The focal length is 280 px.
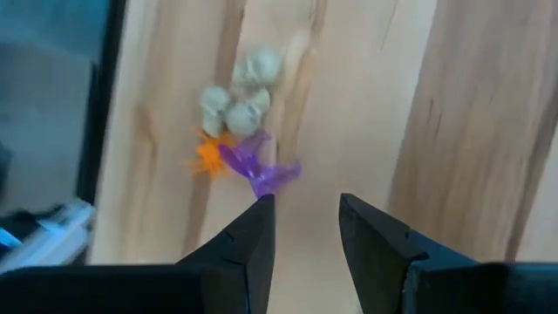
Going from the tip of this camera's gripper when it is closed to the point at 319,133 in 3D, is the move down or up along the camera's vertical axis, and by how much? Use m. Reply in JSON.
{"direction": "up", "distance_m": 0.029}

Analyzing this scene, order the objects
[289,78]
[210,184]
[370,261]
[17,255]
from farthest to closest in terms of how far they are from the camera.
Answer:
[17,255], [210,184], [289,78], [370,261]

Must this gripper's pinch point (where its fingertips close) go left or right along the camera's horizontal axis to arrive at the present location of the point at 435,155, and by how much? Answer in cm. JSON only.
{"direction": "right", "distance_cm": 4.6}

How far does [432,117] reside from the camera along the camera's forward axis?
0.106 meters

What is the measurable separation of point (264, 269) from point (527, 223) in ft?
0.290

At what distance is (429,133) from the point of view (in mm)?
106

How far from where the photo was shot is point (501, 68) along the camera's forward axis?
0.317ft

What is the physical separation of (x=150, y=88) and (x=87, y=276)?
0.162 m

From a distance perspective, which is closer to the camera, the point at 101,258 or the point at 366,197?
the point at 366,197

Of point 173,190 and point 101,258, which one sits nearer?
point 173,190

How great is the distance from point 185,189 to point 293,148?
7.1 cm

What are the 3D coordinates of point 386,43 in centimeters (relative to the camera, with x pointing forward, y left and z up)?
(11.3, -4.1, 4.6)

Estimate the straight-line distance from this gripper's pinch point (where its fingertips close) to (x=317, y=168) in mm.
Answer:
22

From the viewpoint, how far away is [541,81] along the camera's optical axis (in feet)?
0.302

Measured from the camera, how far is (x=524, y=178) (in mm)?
94

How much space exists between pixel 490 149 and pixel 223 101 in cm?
11.1

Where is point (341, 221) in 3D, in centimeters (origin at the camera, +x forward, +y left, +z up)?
(10.2, -2.1, -2.3)

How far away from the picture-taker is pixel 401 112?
111 mm

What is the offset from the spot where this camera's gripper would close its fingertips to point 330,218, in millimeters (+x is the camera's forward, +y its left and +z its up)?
(14, -10, -8)

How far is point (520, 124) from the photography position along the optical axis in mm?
94

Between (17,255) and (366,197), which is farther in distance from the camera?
(17,255)

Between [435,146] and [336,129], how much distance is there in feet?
0.128

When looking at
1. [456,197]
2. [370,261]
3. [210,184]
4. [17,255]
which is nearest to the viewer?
[370,261]

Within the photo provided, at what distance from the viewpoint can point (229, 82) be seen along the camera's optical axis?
14.7cm

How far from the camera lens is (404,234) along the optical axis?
0.236 ft

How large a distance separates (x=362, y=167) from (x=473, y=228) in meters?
0.045

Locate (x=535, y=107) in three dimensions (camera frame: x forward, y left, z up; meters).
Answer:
(0.093, -0.083, 0.016)
